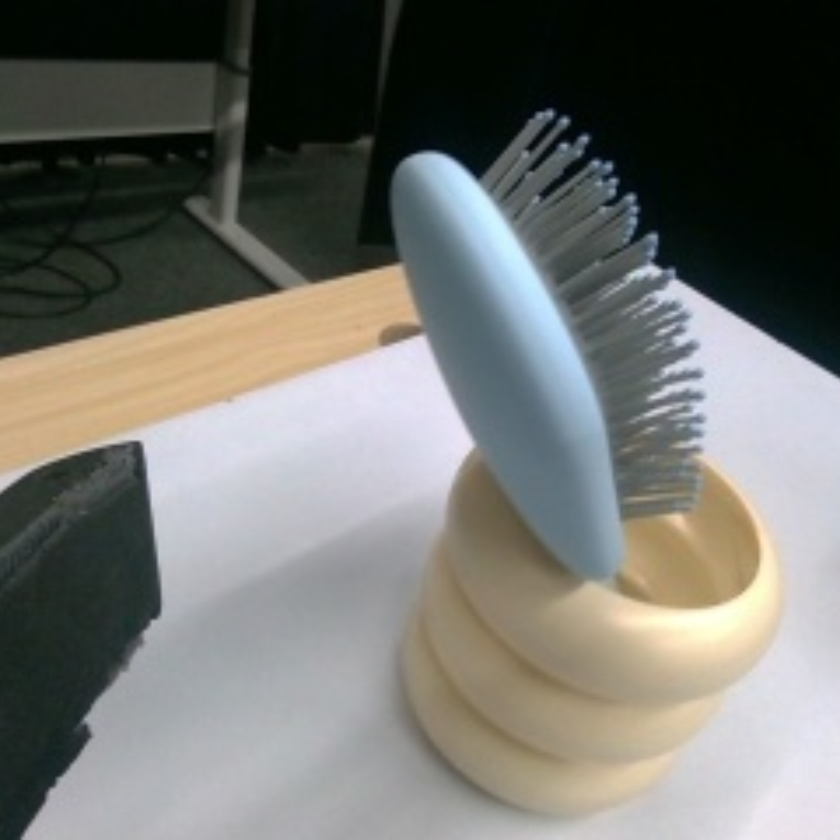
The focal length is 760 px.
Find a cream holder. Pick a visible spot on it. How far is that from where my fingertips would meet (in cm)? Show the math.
Where the fingertips would meet: at (523, 470), depth ≈ 11.4 cm
Cream holder: at (568, 673), depth ≈ 19.7 cm
Ahead = object depth - fingertip depth = 19.7 - 11.4 = 8.3 cm
Right of the fingertips ≈ 1.9 cm
Down from the fingertips ≈ 5.8 cm
Total distance = sqrt(ahead^2 + right^2 + down^2) = sqrt(8.3^2 + 1.9^2 + 5.8^2) = 10.3 cm
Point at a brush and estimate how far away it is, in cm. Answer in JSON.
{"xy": [554, 320], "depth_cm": 11.8}
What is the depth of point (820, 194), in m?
1.092
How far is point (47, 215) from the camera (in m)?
1.668
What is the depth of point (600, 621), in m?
0.189
